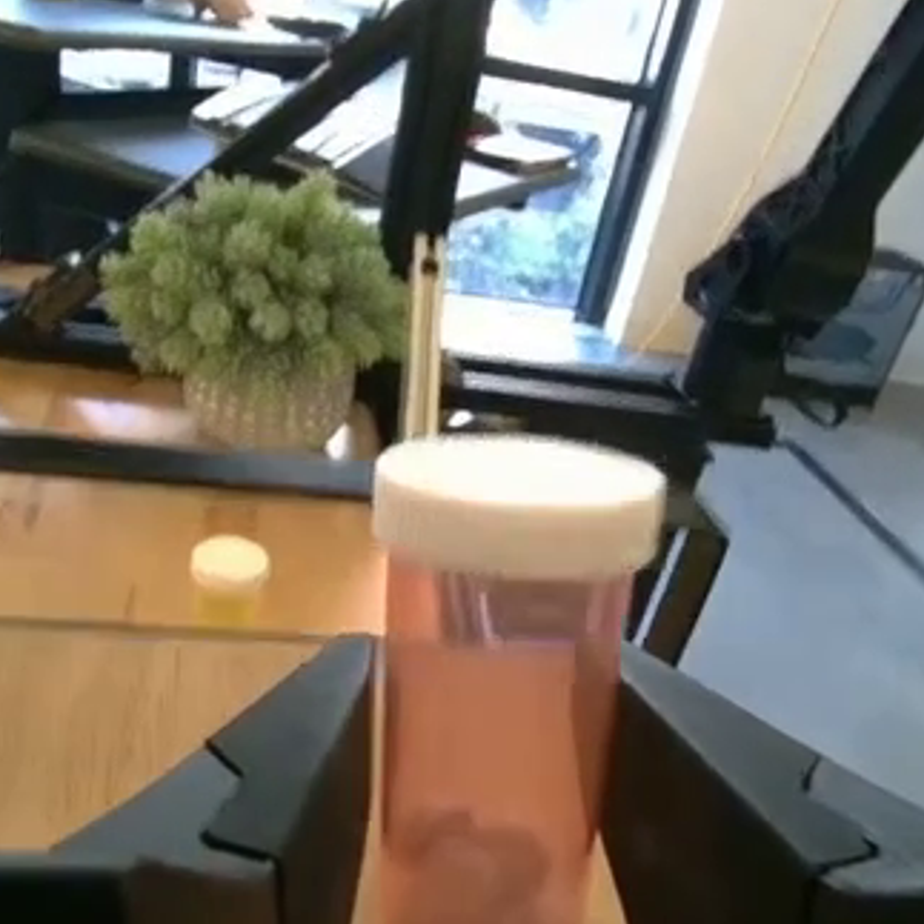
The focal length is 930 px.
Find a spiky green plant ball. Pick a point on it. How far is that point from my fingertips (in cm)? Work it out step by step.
Where the fingertips would meet: pixel (486, 682), depth ~ 11.0 cm
Spiky green plant ball: pixel (256, 293), depth ~ 46.3 cm
Forward = object depth - fingertip depth = 46.3 - 11.0 = 35.3 cm
Right of the fingertips ~ -8.2 cm
Down from the fingertips ~ -13.3 cm
Total distance = sqrt(forward**2 + right**2 + down**2) = sqrt(35.3**2 + (-8.2)**2 + (-13.3)**2) = 38.6 cm
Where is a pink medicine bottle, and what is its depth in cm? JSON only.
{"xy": [516, 516], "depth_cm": 8.8}
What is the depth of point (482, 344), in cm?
69.5
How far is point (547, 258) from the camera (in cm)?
281.5
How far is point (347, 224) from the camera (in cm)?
49.6
